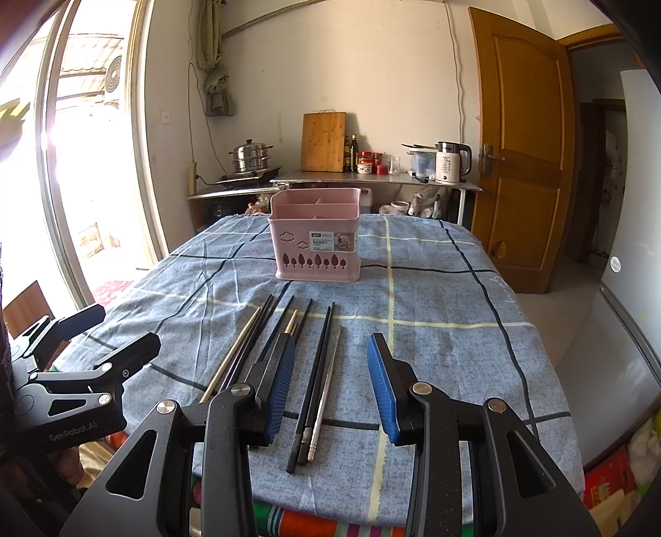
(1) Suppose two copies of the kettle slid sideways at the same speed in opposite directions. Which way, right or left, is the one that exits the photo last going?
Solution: left
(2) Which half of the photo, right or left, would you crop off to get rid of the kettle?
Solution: right
